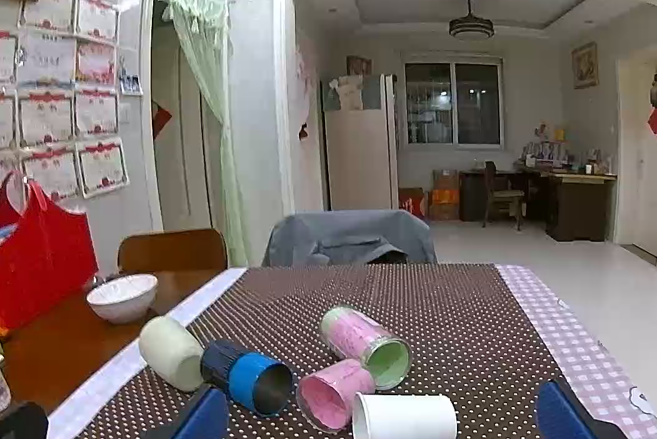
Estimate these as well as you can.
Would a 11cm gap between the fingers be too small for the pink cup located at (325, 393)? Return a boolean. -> false
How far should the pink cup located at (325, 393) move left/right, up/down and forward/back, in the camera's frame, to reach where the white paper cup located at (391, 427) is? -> right: 6.7cm, down: 0.8cm, back: 7.2cm
